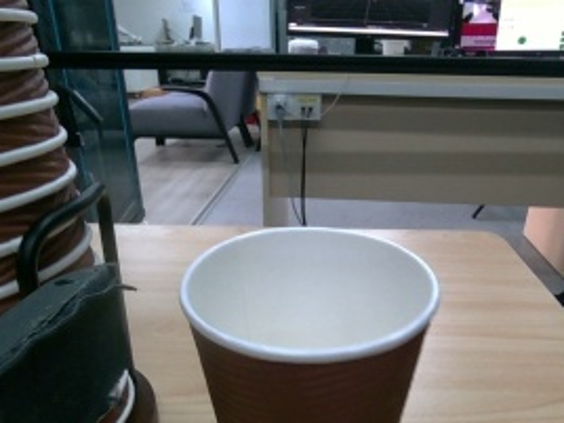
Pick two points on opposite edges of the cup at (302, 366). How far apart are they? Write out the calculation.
Real size ≈ 6.6 cm
Edges: (203, 366), (413, 366)
Apparent size = 413 - 203 = 210 px
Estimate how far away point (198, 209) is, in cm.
239.8
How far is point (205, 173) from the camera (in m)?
3.00
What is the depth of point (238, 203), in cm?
249.6
